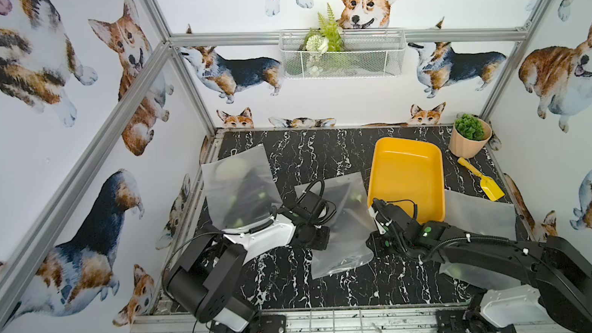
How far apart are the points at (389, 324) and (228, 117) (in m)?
0.99
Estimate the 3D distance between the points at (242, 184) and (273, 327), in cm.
48.0
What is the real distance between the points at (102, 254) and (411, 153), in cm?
100.1
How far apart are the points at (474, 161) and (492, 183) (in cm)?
11.8
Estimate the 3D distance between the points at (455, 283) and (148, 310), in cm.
90.7
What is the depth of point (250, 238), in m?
0.52
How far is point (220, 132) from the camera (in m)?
1.27
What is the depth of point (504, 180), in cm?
112.1
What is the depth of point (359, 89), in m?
1.13
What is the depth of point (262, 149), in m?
1.14
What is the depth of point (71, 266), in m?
0.59
